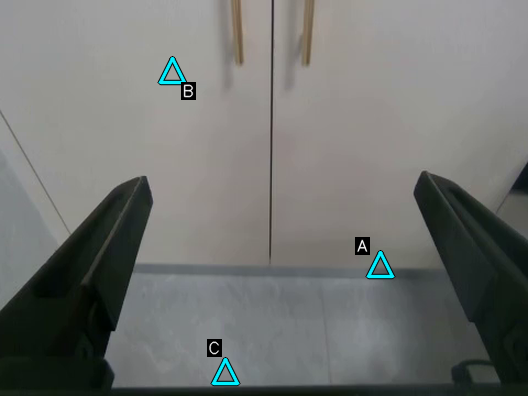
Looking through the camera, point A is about 745 millimetres away.
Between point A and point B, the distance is 549 millimetres.
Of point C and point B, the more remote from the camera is point C.
